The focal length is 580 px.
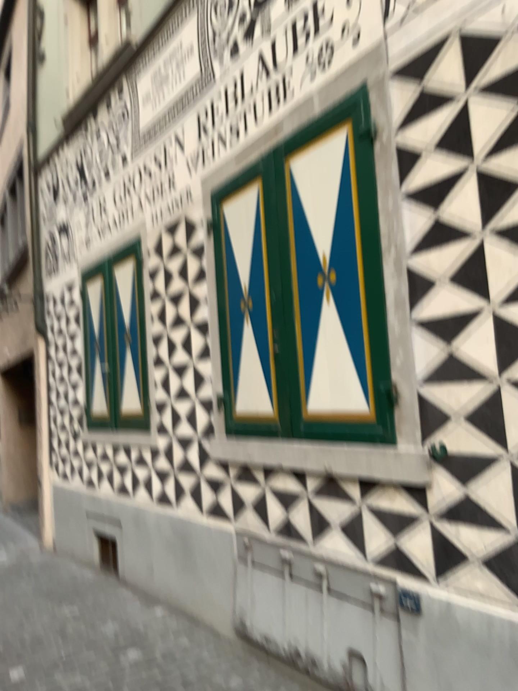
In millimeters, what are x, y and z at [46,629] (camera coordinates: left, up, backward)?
(1492, -1988, -4059)

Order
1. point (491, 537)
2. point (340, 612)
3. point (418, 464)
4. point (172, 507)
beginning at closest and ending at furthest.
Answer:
point (491, 537), point (418, 464), point (340, 612), point (172, 507)

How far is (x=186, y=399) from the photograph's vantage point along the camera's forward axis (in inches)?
161

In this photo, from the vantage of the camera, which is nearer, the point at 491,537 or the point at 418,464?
the point at 491,537

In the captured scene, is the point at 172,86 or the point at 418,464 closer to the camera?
the point at 418,464

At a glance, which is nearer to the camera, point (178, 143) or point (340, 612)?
point (340, 612)

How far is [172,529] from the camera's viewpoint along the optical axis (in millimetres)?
4324

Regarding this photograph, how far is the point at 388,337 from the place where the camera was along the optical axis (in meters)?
2.50

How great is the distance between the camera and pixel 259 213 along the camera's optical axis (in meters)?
3.30

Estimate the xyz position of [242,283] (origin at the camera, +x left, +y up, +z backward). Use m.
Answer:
(0.10, 0.36, -3.50)

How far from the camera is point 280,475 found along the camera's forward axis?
10.6 feet

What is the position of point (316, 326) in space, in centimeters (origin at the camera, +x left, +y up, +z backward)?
(-28, 8, -290)

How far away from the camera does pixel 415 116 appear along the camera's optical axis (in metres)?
2.35

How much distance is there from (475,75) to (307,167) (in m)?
1.00

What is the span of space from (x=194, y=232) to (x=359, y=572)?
241 centimetres

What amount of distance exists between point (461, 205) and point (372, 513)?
1373mm

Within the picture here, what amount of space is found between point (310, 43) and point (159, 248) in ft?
6.60

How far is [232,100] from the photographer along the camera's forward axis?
141 inches

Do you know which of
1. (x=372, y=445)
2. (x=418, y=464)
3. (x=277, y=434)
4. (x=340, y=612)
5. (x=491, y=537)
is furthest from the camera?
(x=277, y=434)

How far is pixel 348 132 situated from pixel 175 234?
6.11 ft

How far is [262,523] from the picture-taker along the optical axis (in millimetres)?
3410

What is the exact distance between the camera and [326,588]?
2.90 m

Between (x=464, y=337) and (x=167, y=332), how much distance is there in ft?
8.38
